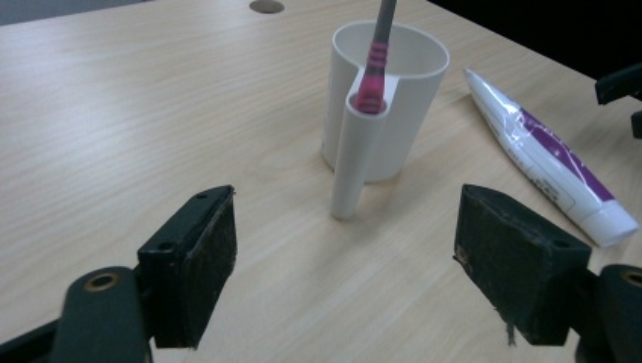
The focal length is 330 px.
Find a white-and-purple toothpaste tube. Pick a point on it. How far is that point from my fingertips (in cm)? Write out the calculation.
Where the fingertips would meet: at (349, 203), depth ≈ 11.4 cm
White-and-purple toothpaste tube: at (545, 152), depth ≈ 27.5 cm
Ahead = object depth − fingertip depth = 27.5 − 11.4 = 16.1 cm
Right of the fingertips ≈ 17.9 cm
Down from the fingertips ≈ -3.3 cm
Total distance = √(ahead² + right² + down²) = √(16.1² + 17.9² + (-3.3)²) = 24.3 cm
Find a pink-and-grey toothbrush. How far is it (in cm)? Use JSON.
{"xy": [376, 52], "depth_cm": 14.1}
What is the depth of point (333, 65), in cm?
21.0
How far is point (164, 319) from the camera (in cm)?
6.7
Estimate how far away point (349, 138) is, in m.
0.17
